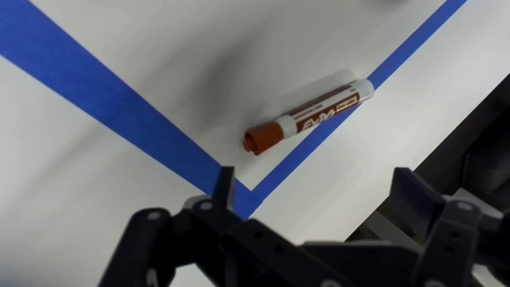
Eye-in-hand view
the marker @ x=308, y=116 → the tape @ x=119, y=107 length	129mm
the marker breadth	18mm
the tape compared to the marker, nearer	The tape
